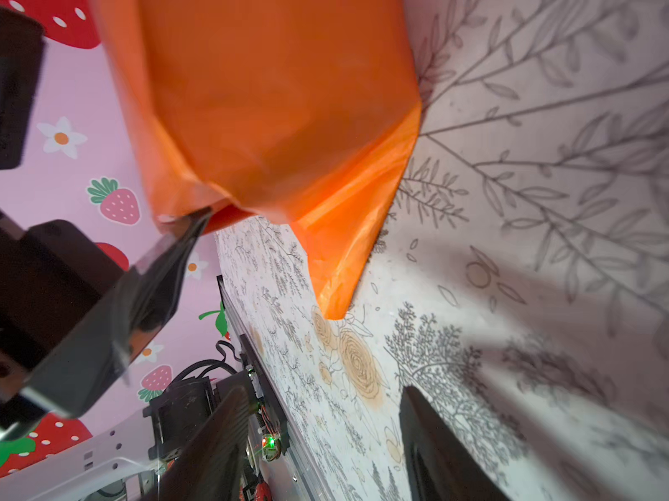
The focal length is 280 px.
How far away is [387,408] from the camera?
0.148 metres

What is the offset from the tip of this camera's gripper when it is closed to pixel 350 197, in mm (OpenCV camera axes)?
(9, -69, 18)

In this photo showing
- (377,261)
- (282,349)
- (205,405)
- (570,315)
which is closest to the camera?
(570,315)

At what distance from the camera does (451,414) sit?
109 millimetres

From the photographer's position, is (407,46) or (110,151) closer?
(407,46)

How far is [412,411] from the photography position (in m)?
0.085

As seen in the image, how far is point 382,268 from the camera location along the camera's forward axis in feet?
0.405

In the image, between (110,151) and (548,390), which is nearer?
(548,390)

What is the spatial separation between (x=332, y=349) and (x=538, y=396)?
0.129m

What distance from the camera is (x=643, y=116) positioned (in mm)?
51

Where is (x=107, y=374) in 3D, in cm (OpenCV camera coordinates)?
(-8.3, 4.2, 10.0)

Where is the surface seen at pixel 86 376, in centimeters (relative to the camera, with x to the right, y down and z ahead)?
(-8.6, 4.1, 9.5)

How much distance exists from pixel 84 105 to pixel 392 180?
627 millimetres

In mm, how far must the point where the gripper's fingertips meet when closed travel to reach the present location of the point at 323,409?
160

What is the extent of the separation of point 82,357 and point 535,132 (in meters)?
0.146

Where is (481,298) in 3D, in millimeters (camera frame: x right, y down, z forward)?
(44, 13, 86)

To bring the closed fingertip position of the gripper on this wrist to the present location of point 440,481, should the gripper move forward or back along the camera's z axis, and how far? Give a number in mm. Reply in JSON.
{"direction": "back", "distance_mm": 29}

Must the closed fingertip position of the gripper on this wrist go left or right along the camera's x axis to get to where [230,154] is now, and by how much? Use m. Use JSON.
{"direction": "left", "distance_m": 0.017}

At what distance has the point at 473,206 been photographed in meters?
0.081

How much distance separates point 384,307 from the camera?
0.130 m

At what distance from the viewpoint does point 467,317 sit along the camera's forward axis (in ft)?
0.302

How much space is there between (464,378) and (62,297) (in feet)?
0.549

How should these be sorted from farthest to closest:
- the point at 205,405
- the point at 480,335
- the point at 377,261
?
the point at 205,405 > the point at 377,261 > the point at 480,335

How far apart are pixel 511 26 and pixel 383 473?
0.199 m

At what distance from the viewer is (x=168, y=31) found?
46 millimetres

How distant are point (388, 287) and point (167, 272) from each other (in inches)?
3.67

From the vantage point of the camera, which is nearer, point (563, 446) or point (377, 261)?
point (563, 446)
